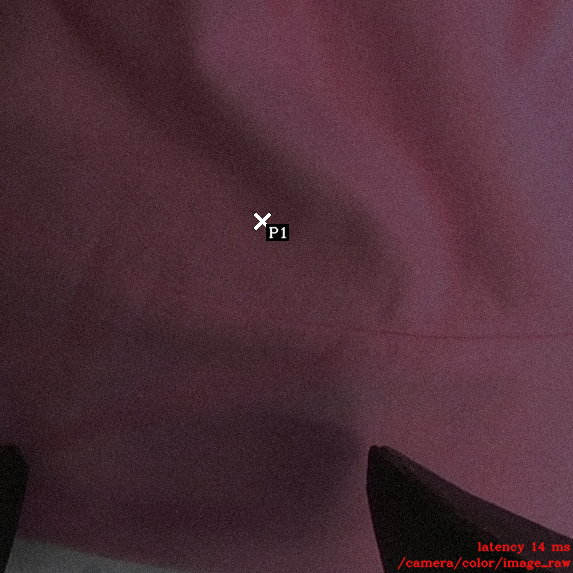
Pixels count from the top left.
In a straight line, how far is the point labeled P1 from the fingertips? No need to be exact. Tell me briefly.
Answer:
Looks like 6 centimeters.
